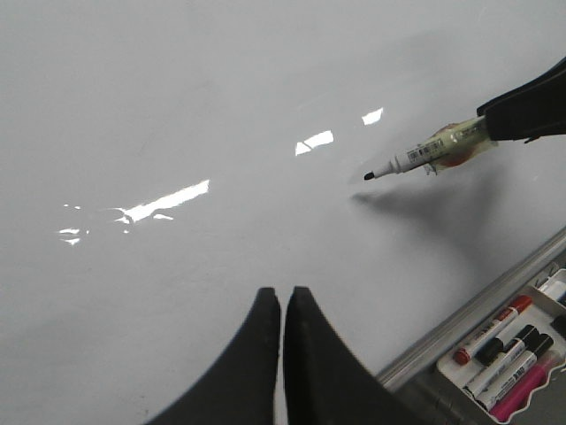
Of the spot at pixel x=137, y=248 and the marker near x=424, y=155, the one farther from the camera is the marker near x=424, y=155.
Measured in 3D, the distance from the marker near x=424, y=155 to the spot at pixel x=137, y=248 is 7.5 inches.
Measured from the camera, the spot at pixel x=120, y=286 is 9.1 inches away.
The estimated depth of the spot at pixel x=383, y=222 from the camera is 12.7 inches.
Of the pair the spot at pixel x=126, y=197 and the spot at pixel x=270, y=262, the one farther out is the spot at pixel x=270, y=262.
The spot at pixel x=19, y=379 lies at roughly 8.1 inches from the camera.
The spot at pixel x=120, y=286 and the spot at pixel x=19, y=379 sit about 2.4 inches from each other.
